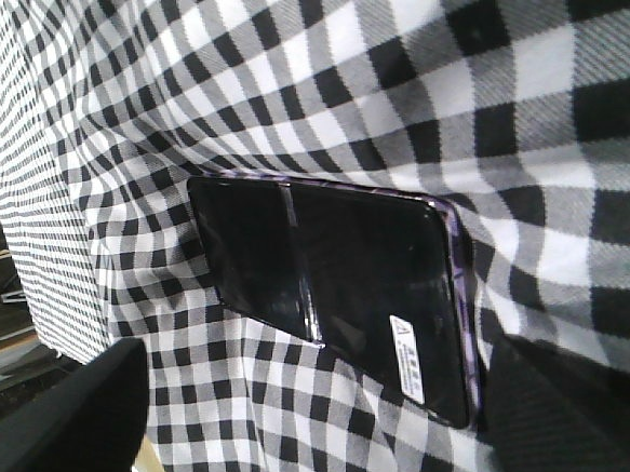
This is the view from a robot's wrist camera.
How far forward must the end effector still travel before its fingertips draw even with the phone at (331, 285)? Give it in metres. 0.071 meters.
